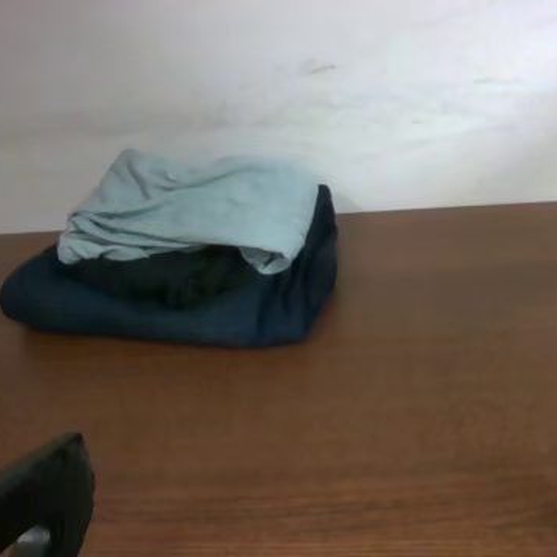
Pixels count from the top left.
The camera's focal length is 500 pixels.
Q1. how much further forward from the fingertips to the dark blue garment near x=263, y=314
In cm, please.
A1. 27.4

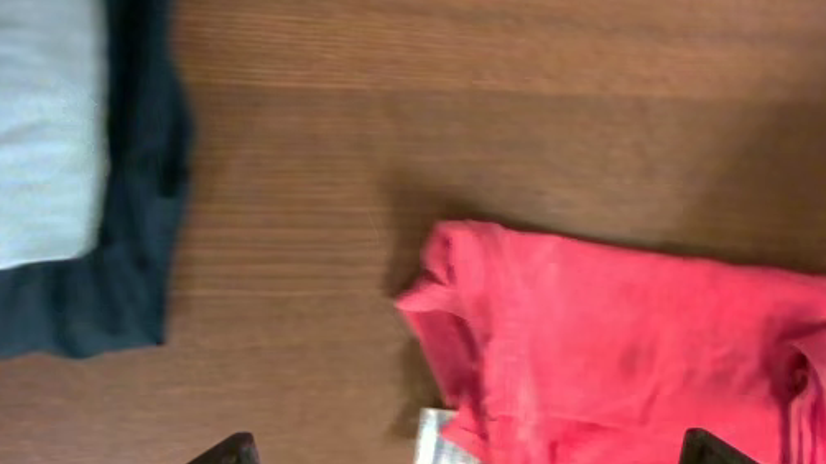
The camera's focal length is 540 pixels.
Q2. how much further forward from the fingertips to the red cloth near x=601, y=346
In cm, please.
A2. 17.7

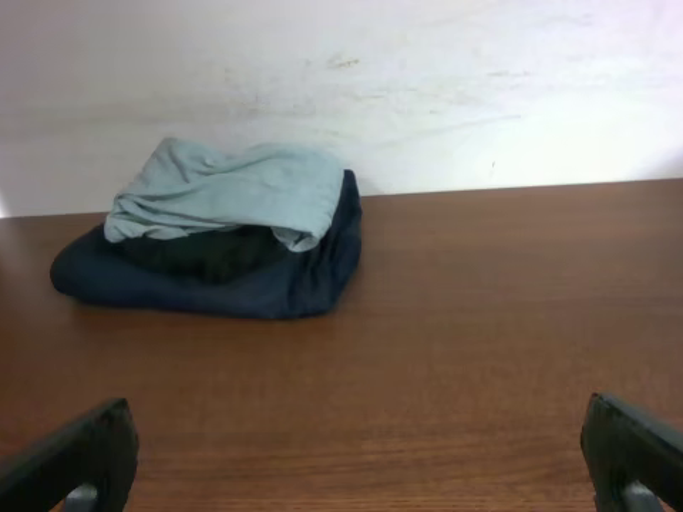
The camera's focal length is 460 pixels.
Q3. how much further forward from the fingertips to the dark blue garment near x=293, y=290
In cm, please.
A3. 27.4

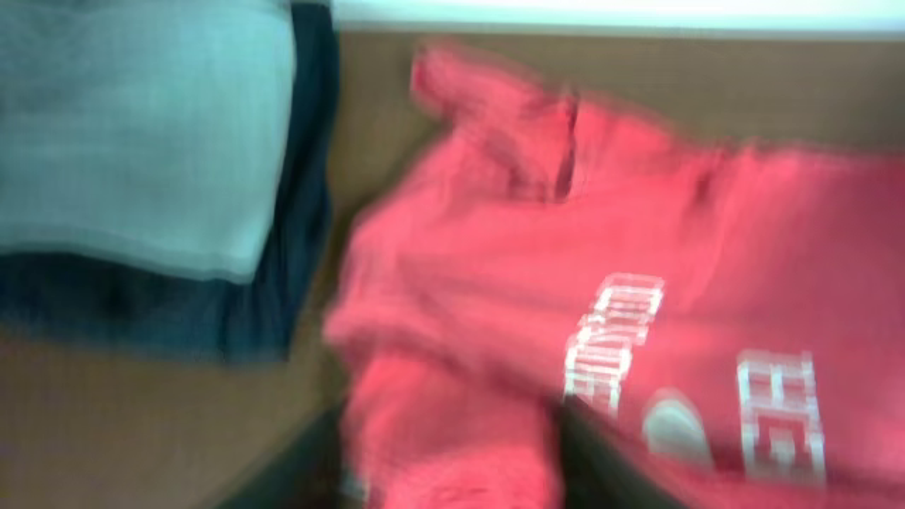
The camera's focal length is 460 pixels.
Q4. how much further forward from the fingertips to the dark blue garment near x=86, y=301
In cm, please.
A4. 14.5

